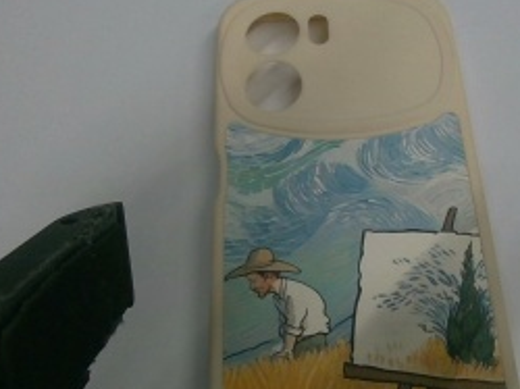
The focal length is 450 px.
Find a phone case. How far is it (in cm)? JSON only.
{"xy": [352, 252], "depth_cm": 13.4}
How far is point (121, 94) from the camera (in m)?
0.164
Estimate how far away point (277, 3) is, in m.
0.165
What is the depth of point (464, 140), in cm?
14.6
